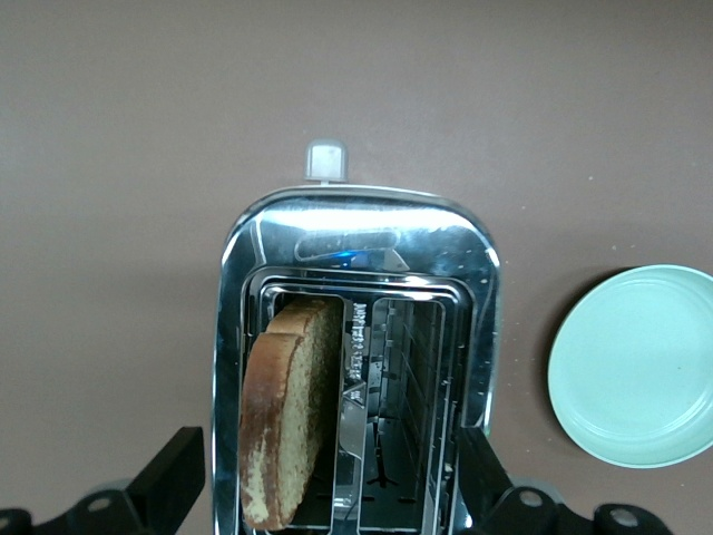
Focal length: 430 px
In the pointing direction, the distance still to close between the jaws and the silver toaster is 0.060 meters.
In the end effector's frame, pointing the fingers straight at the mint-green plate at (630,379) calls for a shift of 0.275 meters to the right and 0.065 meters down.
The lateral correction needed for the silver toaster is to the right.
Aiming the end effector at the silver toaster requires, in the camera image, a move up.
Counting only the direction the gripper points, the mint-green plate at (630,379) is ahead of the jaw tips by 0.252 meters.
